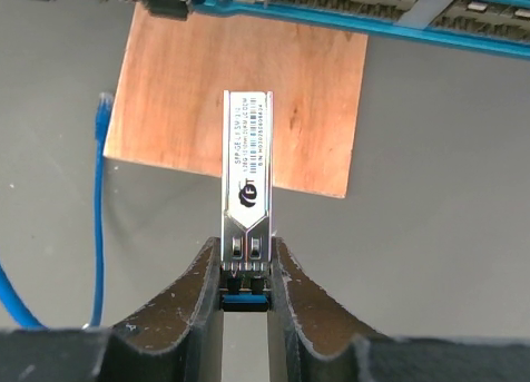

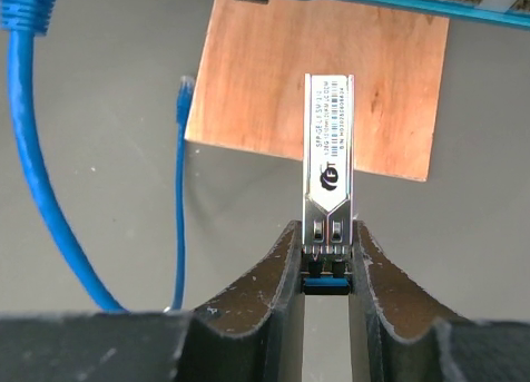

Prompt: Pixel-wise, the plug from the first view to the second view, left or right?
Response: Right

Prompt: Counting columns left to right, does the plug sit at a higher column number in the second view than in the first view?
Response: Yes

